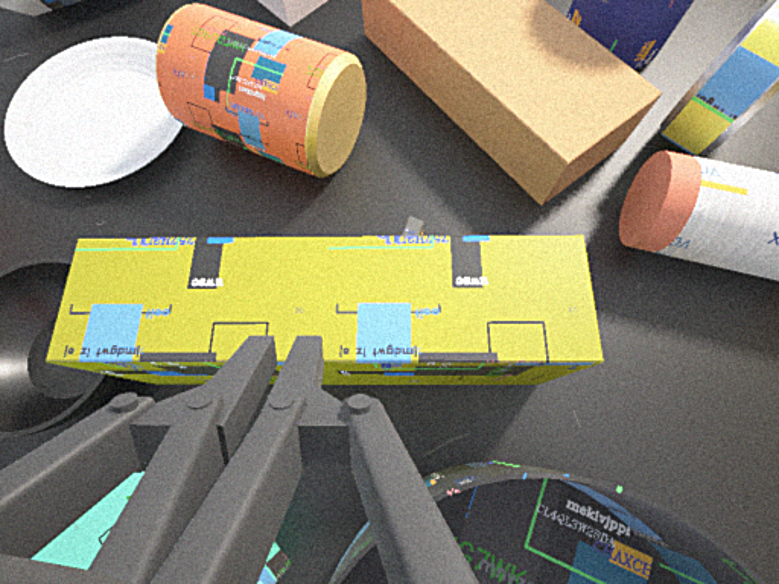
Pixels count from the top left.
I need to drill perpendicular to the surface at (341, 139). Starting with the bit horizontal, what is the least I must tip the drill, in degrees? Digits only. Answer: 0
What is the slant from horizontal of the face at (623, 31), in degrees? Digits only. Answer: 90
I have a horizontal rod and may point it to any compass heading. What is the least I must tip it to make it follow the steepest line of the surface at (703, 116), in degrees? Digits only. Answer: 82
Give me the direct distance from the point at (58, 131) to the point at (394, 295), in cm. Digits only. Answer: 30.3
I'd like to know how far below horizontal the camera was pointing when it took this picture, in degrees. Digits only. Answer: 71
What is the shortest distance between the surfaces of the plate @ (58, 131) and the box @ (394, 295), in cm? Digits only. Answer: 9.0
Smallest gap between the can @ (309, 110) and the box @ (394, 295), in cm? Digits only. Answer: 6.9
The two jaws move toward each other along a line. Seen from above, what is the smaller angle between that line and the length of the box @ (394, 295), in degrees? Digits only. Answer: 0
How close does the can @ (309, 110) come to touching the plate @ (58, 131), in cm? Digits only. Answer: 0.6
